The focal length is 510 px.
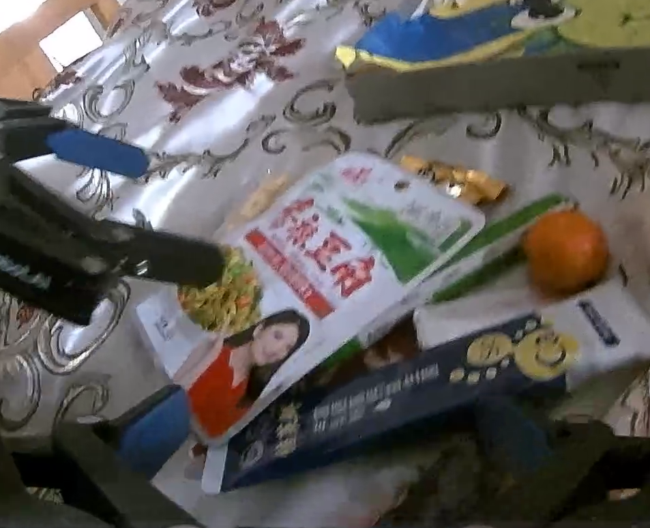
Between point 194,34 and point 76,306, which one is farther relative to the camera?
point 194,34

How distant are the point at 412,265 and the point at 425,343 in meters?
0.037

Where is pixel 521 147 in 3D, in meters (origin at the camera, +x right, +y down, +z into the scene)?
(0.102, -0.061, 0.245)

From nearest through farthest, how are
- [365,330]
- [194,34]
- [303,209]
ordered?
[365,330]
[303,209]
[194,34]

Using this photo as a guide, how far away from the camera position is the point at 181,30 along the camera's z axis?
54.4 cm

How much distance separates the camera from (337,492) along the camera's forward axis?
16.6 centimetres

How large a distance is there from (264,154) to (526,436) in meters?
0.269

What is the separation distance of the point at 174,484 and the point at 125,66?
1.376 ft

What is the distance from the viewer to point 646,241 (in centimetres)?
16.2

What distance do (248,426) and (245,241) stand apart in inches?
3.63

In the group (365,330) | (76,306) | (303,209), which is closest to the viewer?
(76,306)

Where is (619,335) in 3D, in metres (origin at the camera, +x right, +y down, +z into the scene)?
(0.100, 0.024, 0.150)

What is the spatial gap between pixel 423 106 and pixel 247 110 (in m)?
0.155

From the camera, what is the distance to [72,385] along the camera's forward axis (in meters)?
0.237

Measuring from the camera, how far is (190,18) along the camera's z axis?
1.865 ft

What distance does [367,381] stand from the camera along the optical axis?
187mm

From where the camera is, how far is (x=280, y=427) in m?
0.186

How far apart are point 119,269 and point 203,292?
9.0cm

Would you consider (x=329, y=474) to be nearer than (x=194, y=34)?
Yes

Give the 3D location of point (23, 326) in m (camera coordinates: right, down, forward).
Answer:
(-0.187, 0.038, 0.272)

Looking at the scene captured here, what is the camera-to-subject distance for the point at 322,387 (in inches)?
7.75

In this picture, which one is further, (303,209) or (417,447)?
(303,209)

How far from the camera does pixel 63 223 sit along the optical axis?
0.138 metres
